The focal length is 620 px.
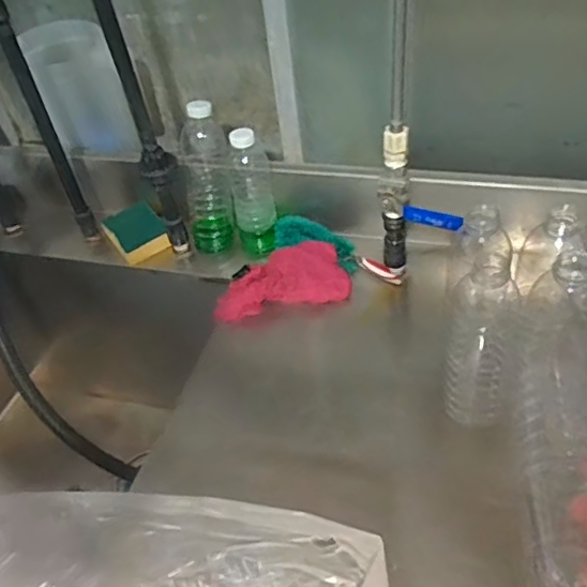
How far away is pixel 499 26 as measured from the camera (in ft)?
2.94

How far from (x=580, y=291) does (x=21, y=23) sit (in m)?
0.89

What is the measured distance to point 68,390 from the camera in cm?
120.0

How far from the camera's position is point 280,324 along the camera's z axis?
758 millimetres

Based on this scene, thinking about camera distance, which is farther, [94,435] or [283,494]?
[94,435]

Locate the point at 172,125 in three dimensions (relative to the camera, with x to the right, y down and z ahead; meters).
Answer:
(-0.198, -0.275, 1.022)

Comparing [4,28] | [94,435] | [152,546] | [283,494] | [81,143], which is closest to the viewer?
[152,546]

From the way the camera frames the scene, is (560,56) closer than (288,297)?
No

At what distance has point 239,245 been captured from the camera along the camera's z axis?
898 millimetres

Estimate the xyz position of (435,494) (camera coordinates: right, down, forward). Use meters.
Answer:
(0.138, 0.195, 0.604)

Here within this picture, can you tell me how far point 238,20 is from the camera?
86.4cm

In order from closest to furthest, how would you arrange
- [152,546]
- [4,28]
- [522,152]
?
[152,546]
[4,28]
[522,152]

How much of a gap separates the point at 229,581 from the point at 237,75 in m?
0.73

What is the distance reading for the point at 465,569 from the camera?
54.8 cm

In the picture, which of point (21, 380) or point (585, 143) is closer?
point (585, 143)

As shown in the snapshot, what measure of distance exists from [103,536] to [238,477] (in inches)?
8.25

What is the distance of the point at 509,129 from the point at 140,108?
1.565ft

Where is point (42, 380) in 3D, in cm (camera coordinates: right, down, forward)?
(-48.1, 16.7, 119.4)

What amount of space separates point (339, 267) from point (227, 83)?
0.37m

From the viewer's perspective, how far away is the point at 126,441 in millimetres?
1154

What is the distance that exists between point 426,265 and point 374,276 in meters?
0.09

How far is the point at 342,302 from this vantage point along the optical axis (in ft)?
2.58

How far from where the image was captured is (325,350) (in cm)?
72.5
